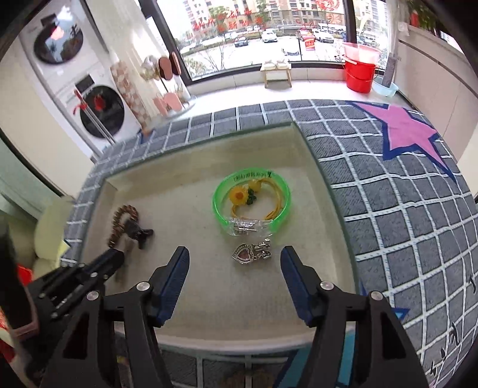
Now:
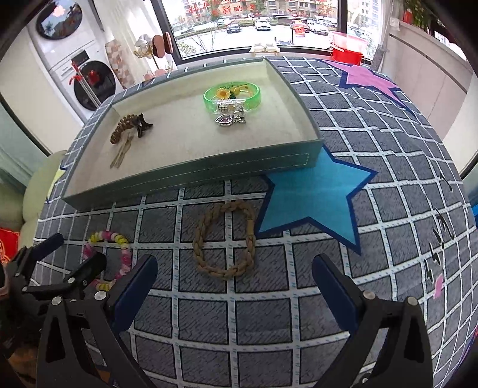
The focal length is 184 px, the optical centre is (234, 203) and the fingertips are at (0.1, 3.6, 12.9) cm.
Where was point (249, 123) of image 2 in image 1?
[276, 257]
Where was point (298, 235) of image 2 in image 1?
out of view
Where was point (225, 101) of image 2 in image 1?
[243, 221]
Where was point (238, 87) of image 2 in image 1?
[258, 178]
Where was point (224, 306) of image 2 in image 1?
out of view
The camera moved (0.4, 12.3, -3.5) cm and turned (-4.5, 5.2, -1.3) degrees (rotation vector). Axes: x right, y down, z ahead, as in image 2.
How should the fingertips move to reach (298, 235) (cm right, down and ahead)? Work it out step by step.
Match in image 1: out of view, so can't triangulate
Estimated depth ≈ 12.9 cm
Right of the camera ≈ 4.8 cm
Down from the camera ≈ 2.3 cm
Offset = (right, down, depth) - fingertips = (4.8, 2.3, 12.9) - (0.1, 3.6, 12.9) = (4.7, -1.3, 0.0) cm
Would closing now pinch that exact spot? maybe
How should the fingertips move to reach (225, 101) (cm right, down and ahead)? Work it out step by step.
Match in image 1: (243, 221)
Lens distortion: too large to triangulate
Estimated depth ≈ 19.2 cm
Right of the camera ≈ -1.0 cm
Down from the camera ≈ -12.0 cm
Offset = (right, down, depth) - fingertips = (-1.0, -12.0, 19.2) - (0.1, 3.6, 12.9) = (-1.1, -15.6, 6.3) cm
Would closing now pinch that exact spot? no
